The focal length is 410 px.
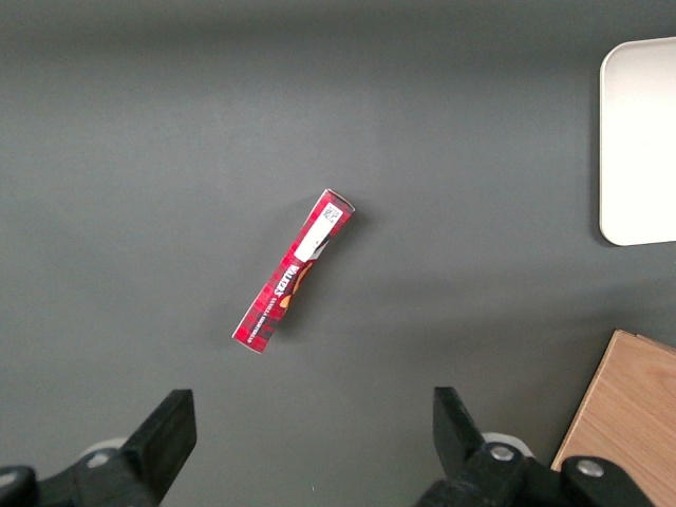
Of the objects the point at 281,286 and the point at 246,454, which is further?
the point at 246,454

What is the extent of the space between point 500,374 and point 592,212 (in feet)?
0.852

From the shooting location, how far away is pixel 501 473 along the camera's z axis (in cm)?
8.9

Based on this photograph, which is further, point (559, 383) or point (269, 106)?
point (559, 383)

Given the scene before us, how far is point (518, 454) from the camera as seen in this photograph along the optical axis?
0.317 feet

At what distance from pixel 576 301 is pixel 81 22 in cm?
75.1

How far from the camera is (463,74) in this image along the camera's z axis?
52.4 cm

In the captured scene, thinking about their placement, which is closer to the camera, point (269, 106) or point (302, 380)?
point (269, 106)

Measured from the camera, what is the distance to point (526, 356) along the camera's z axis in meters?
0.589

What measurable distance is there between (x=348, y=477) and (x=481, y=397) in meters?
0.236

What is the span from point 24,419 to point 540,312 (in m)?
0.765

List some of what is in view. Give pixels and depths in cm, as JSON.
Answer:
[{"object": "red snack box", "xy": [294, 270], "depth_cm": 49.8}]

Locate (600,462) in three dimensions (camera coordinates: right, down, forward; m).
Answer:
(0.059, 0.046, 0.091)

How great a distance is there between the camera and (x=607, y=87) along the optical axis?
0.527 metres

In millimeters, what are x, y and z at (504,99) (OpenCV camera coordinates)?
(214, -205, 529)

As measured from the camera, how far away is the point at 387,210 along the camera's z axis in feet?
1.814

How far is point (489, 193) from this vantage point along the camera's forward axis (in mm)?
549

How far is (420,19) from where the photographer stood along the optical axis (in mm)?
513
